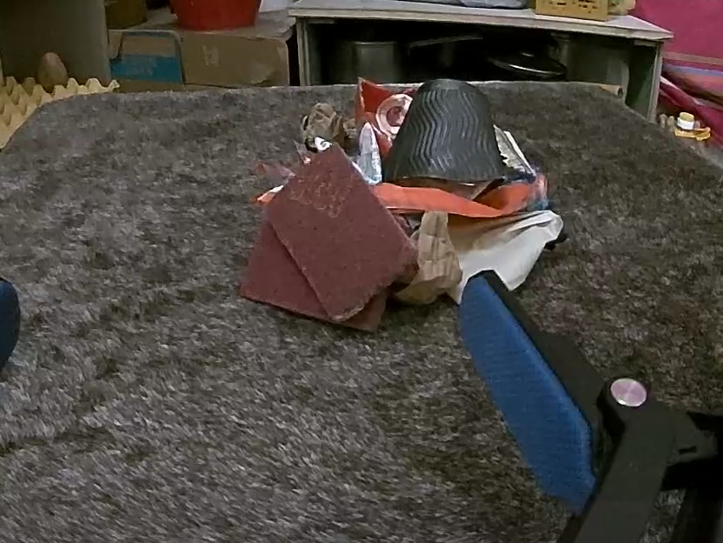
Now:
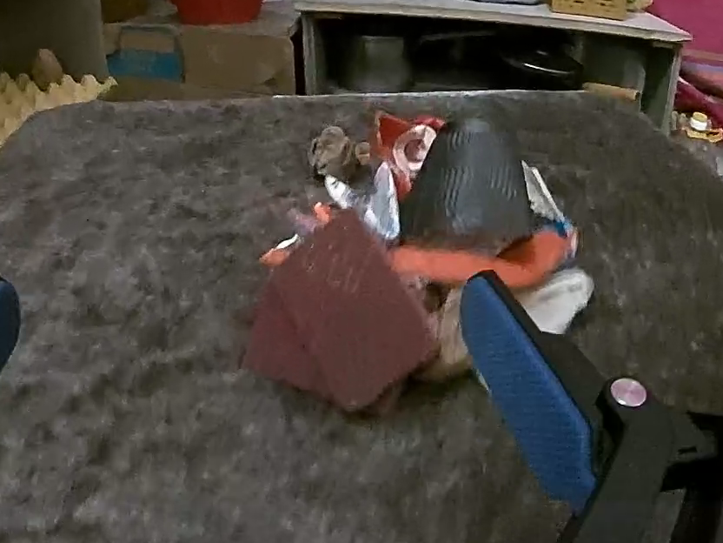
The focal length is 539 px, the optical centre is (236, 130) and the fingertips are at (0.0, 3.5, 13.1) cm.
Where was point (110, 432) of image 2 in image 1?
[117, 351]
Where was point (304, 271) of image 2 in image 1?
[293, 200]
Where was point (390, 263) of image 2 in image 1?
[371, 190]
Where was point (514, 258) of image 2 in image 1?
[488, 201]
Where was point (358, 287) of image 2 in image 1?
[342, 210]
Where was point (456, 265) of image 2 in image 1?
[431, 198]
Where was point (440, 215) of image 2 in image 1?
[417, 162]
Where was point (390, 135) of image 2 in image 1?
[373, 101]
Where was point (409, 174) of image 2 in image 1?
[391, 136]
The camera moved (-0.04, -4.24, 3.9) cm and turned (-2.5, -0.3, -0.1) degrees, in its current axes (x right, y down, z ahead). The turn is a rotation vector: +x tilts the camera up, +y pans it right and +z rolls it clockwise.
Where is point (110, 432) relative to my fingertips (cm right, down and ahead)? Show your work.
In image 1: (117, 351)
Lens distortion: too large to triangulate
Depth by eye ≈ 22.8 cm
Right of the camera ≈ -6.2 cm
Down from the camera ≈ 14.7 cm
Offset = (right, down, depth) - fingertips = (-6.2, 14.7, 22.8) - (0.0, 3.5, 13.1) = (-6.2, 11.2, 9.7) cm
Between the fingers? no
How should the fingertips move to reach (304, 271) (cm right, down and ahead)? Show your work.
In image 1: (293, 200)
Lens distortion: small
Corrected for the turn = (293, 200) rotated by (2.5, 0.3, 0.1) degrees = (295, 176)
Parallax in y = 176 - 271 = -95 px
Pixels from centre = 176 - 130 = 46 px
Depth = (focal length * move down - pixels from centre * move ahead) / parallax = (539 * (-4.24) - 46 * 3.9) / (-95) = (-2285.36 - 179.4) / (-95) = -2464.76 / (-95) = 25.9 cm
Right of the camera ≈ 3.4 cm
Down from the camera ≈ 7.0 cm
Offset = (right, down, depth) - fingertips = (3.4, 7.0, 25.9) - (0.0, 3.5, 13.1) = (3.4, 3.5, 12.8) cm
Between the fingers? no
